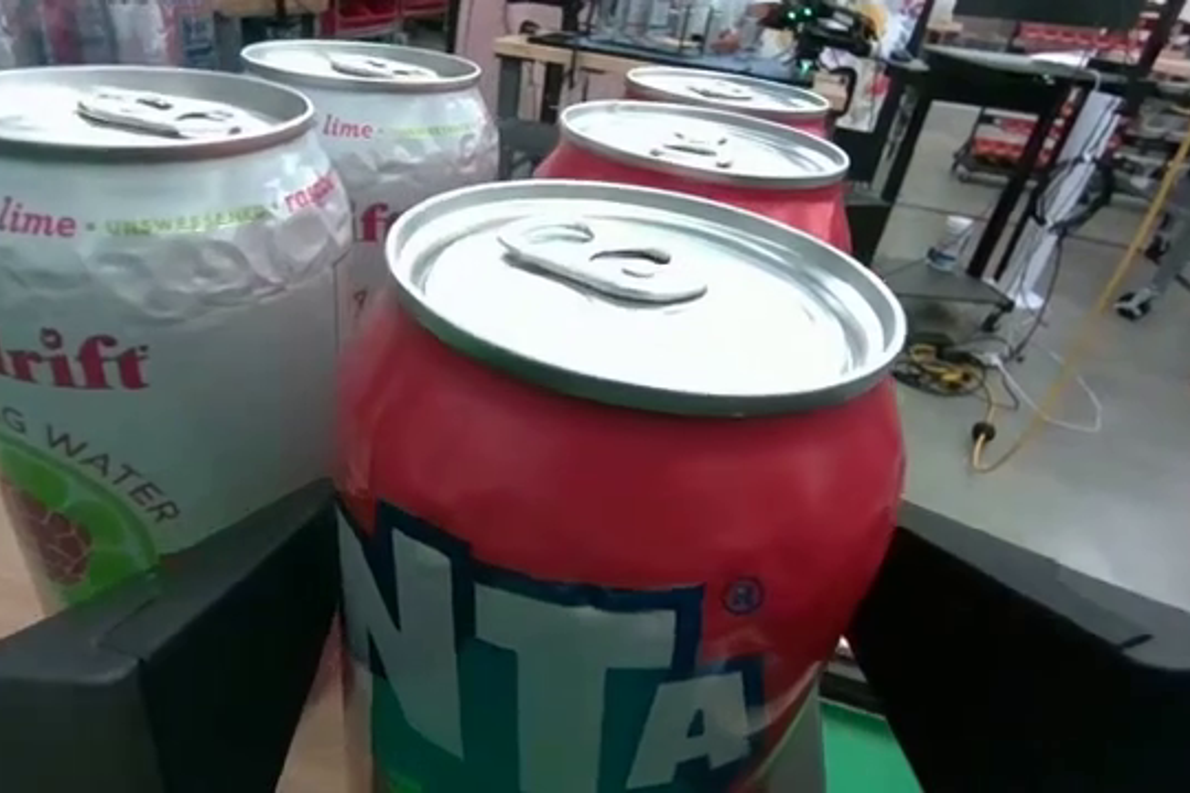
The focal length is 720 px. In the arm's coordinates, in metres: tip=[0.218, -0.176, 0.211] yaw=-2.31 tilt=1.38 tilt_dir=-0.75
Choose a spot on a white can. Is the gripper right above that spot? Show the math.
White can: at (113, 331)
Going straight down, the gripper lands at: (595, 511)
Gap right in the picture ≈ -0.069 m
Gap up in the picture ≈ 0.005 m
Picture right, in the arm's axes = (cos(yaw), sin(yaw)) = (cos(-2.31), sin(-2.31)) = (-0.674, -0.739)
Picture up, in the arm's axes = (-sin(yaw), cos(yaw)) = (0.739, -0.674)
Move = gap right × picture right + gap up × picture up = -0.069 × (-0.674, -0.739) + 0.005 × (0.739, -0.674) = (0.050, 0.048) m
Target = tip + move = (0.218, -0.176) + (0.050, 0.048) = (0.268, -0.128) m
Length of the move = √(0.050² + 0.048²) = 0.069 m
Lined up (within 0.02 m)? 0.069 ≥ 0.02, so no
